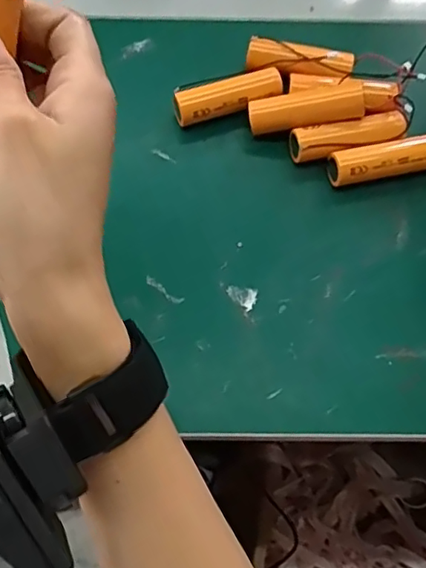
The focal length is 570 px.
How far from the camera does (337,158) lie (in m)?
0.363

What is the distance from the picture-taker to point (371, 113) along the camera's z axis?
14.60 inches

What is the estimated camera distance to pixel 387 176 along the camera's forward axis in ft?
1.233

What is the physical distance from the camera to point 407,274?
353 mm

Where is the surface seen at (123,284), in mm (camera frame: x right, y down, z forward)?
(-54, 0, 338)

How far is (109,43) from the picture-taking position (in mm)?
404

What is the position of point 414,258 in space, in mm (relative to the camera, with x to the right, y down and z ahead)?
(124, -16, 358)

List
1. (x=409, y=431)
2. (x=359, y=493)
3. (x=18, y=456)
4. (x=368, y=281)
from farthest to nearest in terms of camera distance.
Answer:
1. (x=359, y=493)
2. (x=368, y=281)
3. (x=409, y=431)
4. (x=18, y=456)

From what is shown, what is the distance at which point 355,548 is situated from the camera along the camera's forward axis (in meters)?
0.788

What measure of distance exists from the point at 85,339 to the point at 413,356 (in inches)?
8.39

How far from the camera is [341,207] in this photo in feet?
1.215

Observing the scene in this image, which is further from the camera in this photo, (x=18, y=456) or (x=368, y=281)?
(x=368, y=281)

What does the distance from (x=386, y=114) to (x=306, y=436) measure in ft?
0.686

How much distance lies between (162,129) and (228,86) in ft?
0.167

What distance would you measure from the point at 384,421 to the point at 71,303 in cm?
20.4

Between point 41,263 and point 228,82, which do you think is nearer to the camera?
point 41,263

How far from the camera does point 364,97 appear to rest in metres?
0.362

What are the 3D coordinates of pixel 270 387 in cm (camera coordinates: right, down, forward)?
(3.2, 5.8, 32.3)

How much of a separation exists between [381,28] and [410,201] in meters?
0.146

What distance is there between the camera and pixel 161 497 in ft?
0.708

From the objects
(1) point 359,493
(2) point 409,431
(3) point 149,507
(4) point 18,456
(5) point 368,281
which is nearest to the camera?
(4) point 18,456

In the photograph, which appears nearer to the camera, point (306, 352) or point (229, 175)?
point (306, 352)
